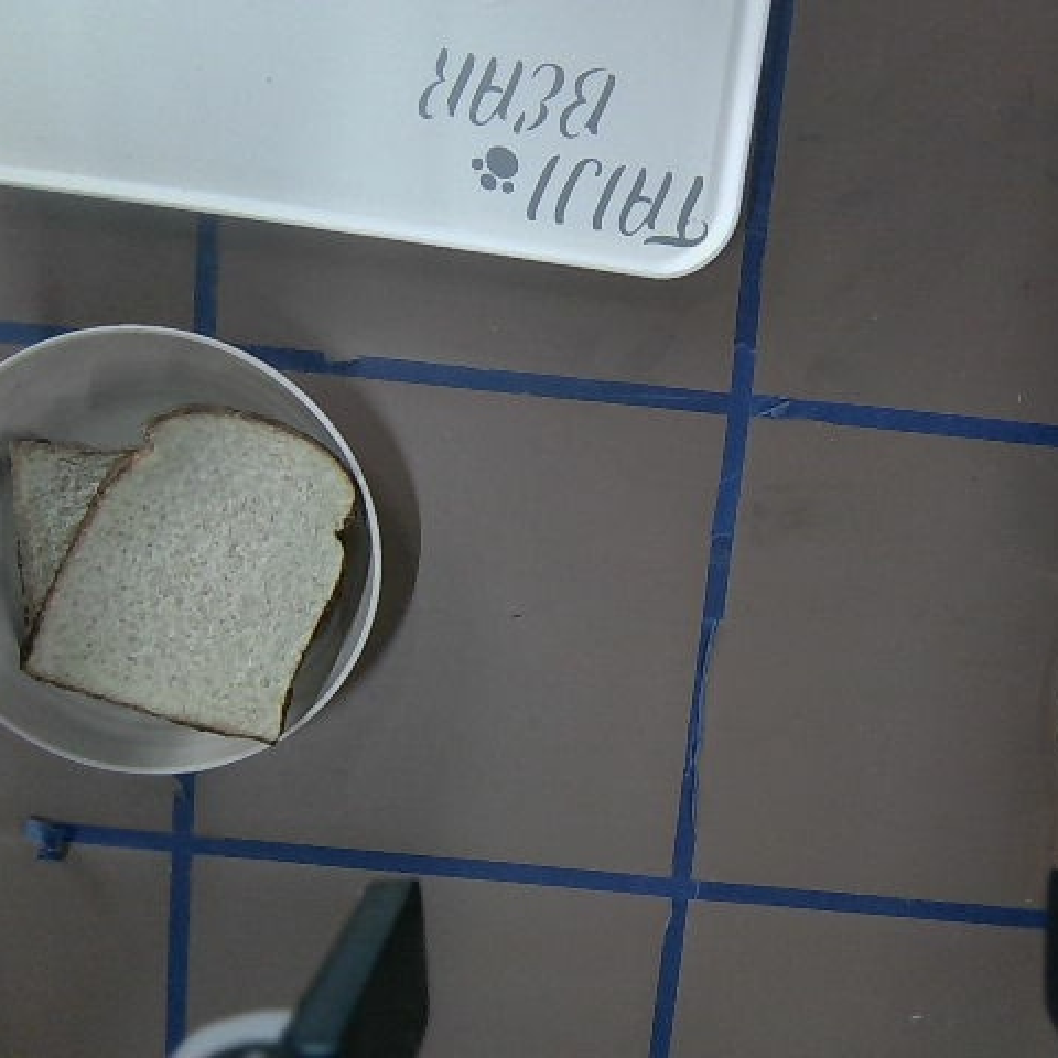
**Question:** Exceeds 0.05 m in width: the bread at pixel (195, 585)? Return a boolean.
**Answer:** True

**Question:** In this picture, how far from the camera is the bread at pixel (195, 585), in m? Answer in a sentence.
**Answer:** In camera coordinates, the bread at pixel (195, 585) has a depth of 0.43 m.

